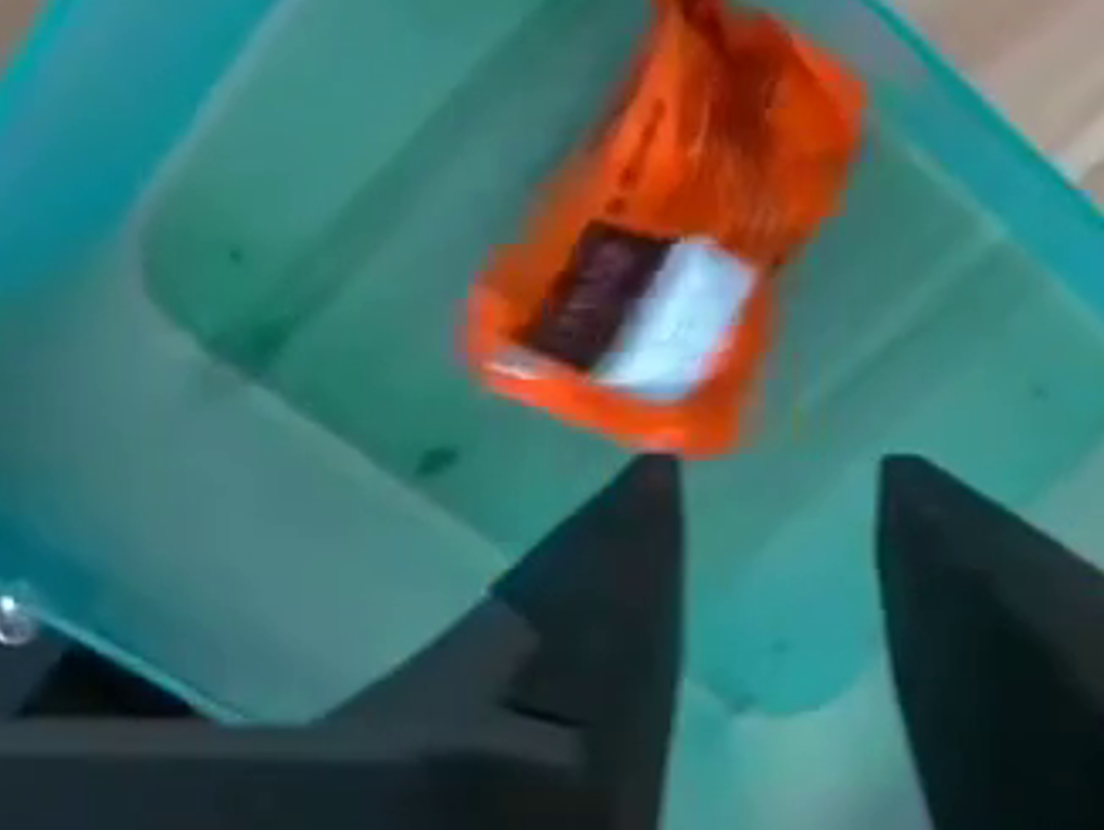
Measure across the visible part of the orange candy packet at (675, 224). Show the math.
Physical size ≈ 6.7 cm
Edges: (577, 422), (777, 22)
Size in pixels = √((777 - 577)² + (422 - 22)²) = 447 px
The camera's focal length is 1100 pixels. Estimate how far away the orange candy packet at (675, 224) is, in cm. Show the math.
Distance from the camera = focal length · physical size / size in pixels = 1100 · 6.7 / 447 = 16.5 cm
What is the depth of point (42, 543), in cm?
14.5
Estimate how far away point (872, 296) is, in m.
0.20
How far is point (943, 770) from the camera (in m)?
0.09
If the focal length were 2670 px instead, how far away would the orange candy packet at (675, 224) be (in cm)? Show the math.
Distance from the camera = focal length · physical size / size in pixels = 2670 · 6.7 / 447 = 40.0 cm
